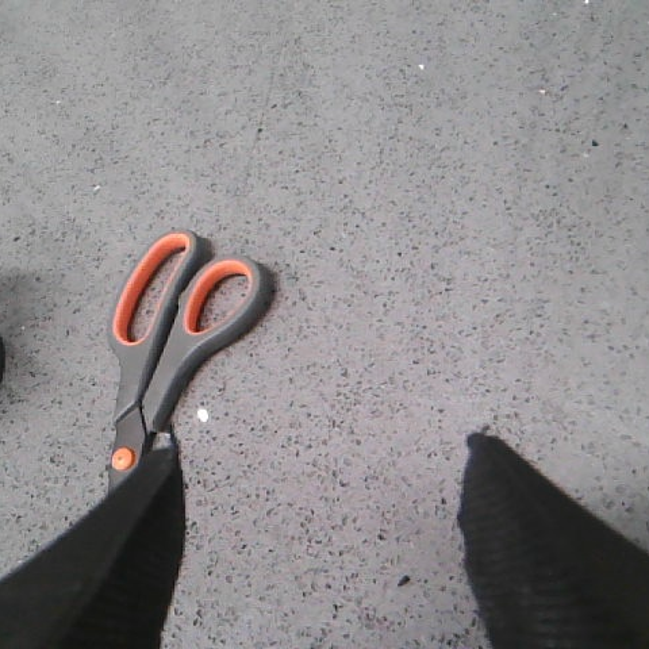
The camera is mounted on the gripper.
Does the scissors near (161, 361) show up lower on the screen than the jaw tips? No.
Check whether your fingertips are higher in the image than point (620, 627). Yes.
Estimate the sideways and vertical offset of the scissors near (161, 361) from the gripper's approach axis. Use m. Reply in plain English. The alignment correction needed for the scissors near (161, 361) in the gripper's own frame is 0.075 metres to the left and 0.060 metres down.
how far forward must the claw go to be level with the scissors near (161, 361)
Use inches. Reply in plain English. The along-axis distance from the fingertips to the scissors near (161, 361) works out to 7.2 inches.
